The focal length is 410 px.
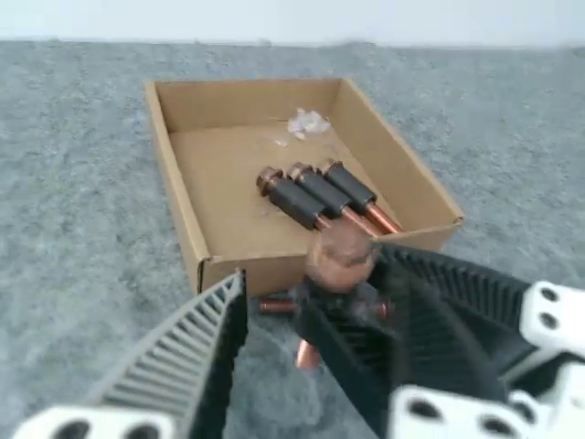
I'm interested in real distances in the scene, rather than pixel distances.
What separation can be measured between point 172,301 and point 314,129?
0.191 m

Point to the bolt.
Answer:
[340,259]

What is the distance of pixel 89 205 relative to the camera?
0.245m

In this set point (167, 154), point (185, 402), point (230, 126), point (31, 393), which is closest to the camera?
point (185, 402)

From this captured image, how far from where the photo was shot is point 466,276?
0.141m

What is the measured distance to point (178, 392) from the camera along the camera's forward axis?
3.24 inches

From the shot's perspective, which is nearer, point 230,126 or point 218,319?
point 218,319

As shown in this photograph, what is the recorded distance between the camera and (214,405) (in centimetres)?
8.9

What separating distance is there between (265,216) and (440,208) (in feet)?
0.367

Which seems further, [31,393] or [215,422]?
[31,393]

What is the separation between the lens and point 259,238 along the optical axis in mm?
261

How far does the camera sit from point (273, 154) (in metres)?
0.313

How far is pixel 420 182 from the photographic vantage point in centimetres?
27.4

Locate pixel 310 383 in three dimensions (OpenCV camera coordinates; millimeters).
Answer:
(9, 74, 191)

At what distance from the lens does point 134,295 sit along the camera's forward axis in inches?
8.28

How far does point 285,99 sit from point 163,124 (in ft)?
0.366

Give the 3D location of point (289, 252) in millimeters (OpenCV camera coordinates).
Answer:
(-1, 15, 204)
